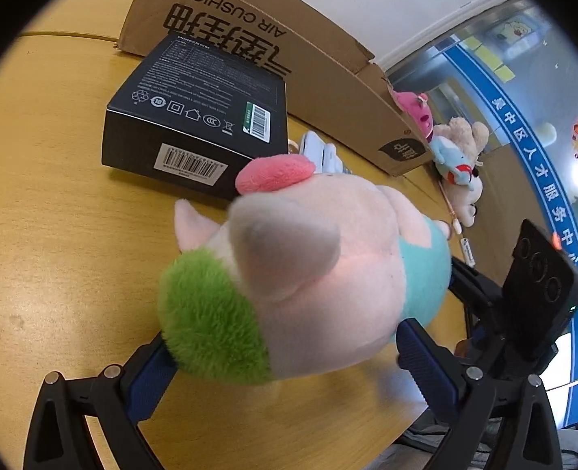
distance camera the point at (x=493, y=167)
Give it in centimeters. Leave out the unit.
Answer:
63.4
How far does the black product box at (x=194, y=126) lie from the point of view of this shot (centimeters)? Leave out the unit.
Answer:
10.1
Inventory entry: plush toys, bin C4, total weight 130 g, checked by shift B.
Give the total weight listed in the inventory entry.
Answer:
130 g
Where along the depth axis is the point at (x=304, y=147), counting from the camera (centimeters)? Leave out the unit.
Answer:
19.5
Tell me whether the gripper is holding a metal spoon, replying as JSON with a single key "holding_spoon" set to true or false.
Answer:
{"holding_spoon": false}
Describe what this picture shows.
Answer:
A black robotic gripper is around a pastel plush toy on a wooden table, with a black box, a cardboard box and more soft toys nearby.
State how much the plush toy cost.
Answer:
Can't tell from the photo.
